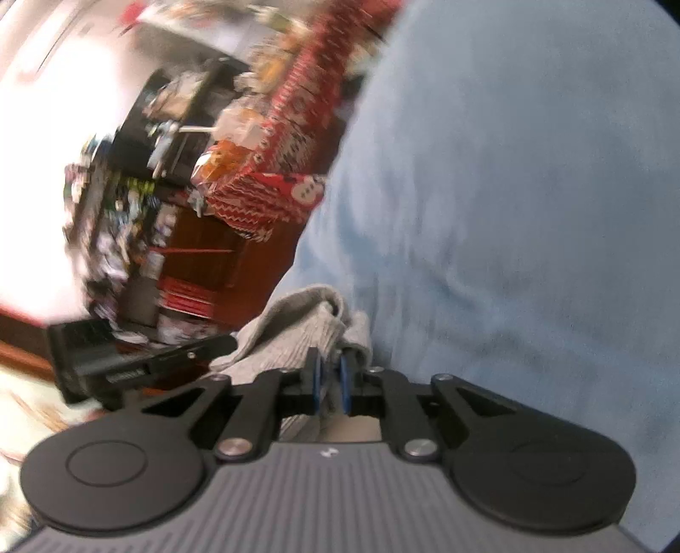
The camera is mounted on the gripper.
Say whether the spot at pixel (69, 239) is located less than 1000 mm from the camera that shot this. no
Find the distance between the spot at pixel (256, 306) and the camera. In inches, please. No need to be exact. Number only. 80
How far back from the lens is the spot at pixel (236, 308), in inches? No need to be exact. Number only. 89
